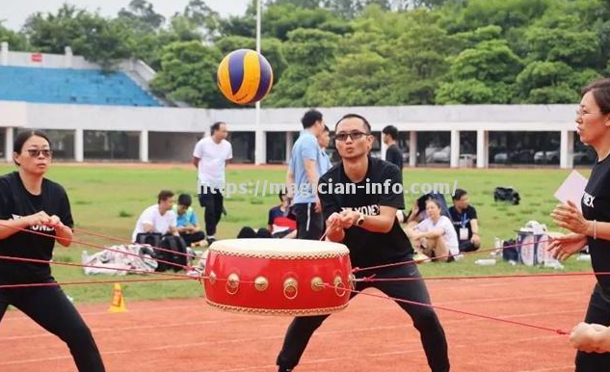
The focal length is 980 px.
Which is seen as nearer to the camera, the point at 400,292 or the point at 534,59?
the point at 400,292

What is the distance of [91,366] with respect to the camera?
6.74 metres

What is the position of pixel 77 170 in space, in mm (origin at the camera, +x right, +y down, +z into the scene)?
(-11627, -810, 50479)

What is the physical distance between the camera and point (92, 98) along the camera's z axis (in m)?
76.5

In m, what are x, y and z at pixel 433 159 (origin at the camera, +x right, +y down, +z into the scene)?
(8.13, -1.68, 62.16)

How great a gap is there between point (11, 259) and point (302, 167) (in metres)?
6.94

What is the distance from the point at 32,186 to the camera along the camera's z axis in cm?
675

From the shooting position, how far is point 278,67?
77.4m

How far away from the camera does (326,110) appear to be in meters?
63.2

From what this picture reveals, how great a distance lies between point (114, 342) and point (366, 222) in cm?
412

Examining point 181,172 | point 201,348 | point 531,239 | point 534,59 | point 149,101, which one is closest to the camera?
point 201,348

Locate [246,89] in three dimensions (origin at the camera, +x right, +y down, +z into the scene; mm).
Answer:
(-978, -1612, 16400)

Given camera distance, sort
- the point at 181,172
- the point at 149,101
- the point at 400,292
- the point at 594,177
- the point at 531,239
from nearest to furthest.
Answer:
the point at 594,177 < the point at 400,292 < the point at 531,239 < the point at 181,172 < the point at 149,101

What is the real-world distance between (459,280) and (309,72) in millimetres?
62011

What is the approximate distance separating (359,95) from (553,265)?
171 ft

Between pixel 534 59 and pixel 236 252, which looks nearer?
pixel 236 252

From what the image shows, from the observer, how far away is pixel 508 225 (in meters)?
22.4

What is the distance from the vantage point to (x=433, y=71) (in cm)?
6885

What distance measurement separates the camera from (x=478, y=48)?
217 ft

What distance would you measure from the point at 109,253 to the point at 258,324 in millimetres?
4476

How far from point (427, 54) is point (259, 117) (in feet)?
45.0

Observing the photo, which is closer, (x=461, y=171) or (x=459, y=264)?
(x=459, y=264)

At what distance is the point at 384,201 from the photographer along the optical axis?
22.4 ft
